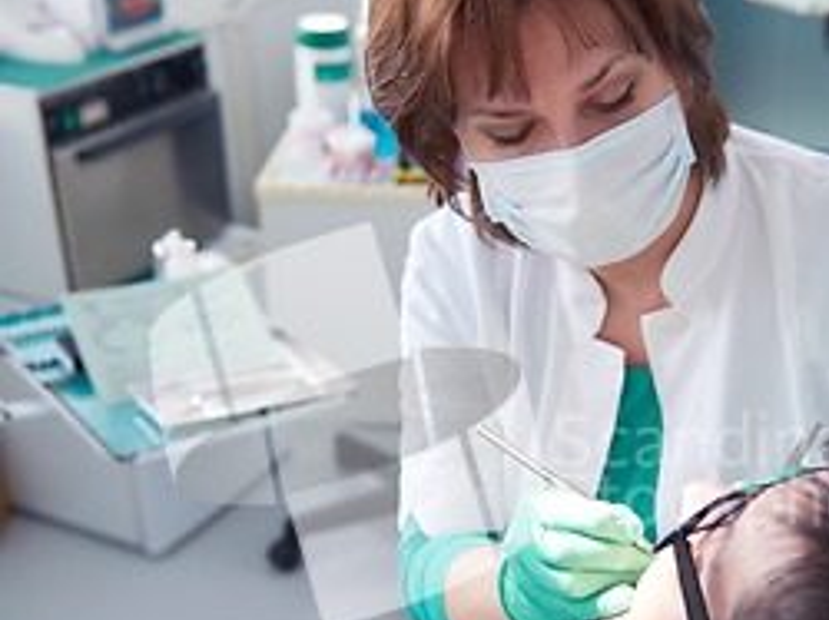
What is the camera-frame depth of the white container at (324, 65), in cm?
219.7
